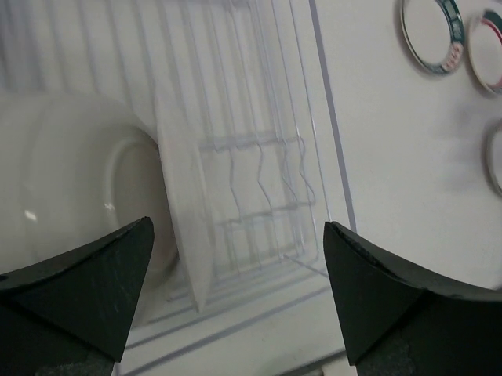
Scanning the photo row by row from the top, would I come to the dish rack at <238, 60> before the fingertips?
yes

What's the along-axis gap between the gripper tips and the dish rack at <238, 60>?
~33 centimetres

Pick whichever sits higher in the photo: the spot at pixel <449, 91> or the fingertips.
the spot at pixel <449, 91>

